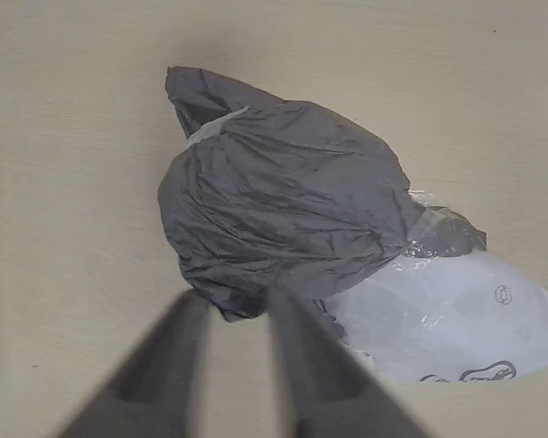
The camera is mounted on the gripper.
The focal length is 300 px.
Distance of the surface at (x=103, y=47) from the lens?
=> Along the camera's viewing axis, the surface at (x=103, y=47) is 19.4 cm out.
Find the distance between the surface at (x=405, y=349) and the camera.
=> The z-distance from the camera to the surface at (x=405, y=349) is 13.1 cm.
What is the true 3D distance from the surface at (x=103, y=47) to the surface at (x=307, y=83)?
=> Taking depth into account, the surface at (x=103, y=47) and the surface at (x=307, y=83) are 17.0 cm apart.
Distance of the surface at (x=76, y=94) from the lens?
=> The picture puts the surface at (x=76, y=94) at a depth of 19.3 cm.
Depth to the surface at (x=371, y=37), please.
=> The depth of the surface at (x=371, y=37) is 19.4 cm.
Work out how far the surface at (x=99, y=254) is from the camera's viewpoint.
=> Looking through the camera, the surface at (x=99, y=254) is about 19.1 cm away.
From the camera, how far is the surface at (x=307, y=83)?
=> Measured from the camera, the surface at (x=307, y=83) is 19.3 cm away.
